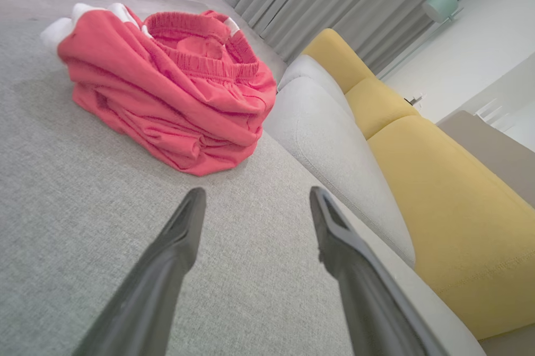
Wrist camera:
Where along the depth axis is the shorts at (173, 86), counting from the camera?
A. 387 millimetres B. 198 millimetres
B.

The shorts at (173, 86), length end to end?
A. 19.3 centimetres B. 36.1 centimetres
A.

